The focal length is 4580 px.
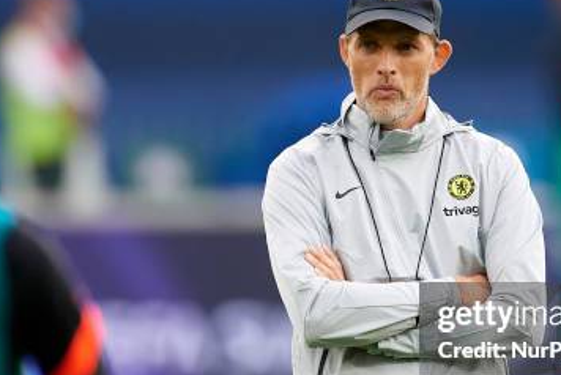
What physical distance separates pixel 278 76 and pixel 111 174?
2.22m

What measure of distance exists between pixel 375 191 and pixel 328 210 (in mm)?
93

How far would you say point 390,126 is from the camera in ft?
22.2

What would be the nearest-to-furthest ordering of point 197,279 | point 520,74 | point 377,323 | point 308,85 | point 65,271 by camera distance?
point 377,323 < point 65,271 < point 197,279 < point 308,85 < point 520,74

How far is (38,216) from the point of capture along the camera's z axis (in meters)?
24.3

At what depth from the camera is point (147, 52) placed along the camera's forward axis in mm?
39400

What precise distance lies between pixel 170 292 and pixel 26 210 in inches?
81.1

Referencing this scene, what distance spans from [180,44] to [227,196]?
1311cm

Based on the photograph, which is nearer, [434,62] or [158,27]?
[434,62]

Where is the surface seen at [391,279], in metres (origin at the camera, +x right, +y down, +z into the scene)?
(0.16, 0.13, 6.69)

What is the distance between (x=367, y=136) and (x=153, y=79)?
3294 cm

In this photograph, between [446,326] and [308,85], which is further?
[308,85]

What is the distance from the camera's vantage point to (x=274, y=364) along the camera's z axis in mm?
22324

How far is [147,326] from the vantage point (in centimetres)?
2318

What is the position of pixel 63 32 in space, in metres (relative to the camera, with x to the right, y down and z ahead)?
(-1.63, -1.17, 34.47)

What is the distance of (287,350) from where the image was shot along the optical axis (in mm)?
22121

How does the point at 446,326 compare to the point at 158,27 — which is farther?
the point at 158,27

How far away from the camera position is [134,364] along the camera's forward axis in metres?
22.5

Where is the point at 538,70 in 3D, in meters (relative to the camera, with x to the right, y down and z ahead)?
(2.10, -0.95, 37.21)

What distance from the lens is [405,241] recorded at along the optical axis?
663cm

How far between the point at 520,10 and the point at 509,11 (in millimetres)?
730

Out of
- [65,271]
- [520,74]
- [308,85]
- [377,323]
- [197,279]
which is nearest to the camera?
[377,323]

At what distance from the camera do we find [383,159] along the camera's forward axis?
680cm
